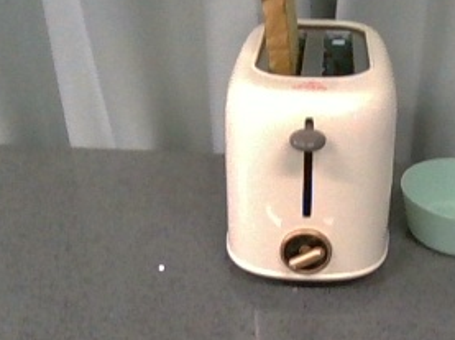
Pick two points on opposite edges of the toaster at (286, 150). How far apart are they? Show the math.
Physical size ≈ 12.3 cm
Edges: (225, 150), (393, 150)
Apparent size = 393 - 225 = 168 px
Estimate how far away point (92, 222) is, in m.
0.63
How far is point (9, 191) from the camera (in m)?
0.69
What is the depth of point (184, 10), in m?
0.69
